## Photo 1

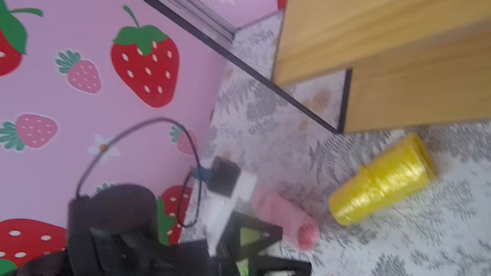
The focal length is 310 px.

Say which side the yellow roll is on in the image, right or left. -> right
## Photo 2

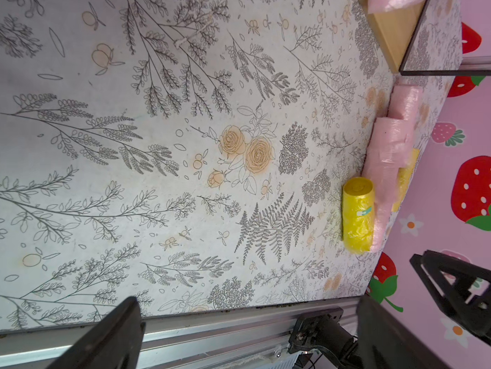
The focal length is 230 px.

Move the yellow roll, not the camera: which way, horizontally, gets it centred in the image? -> left
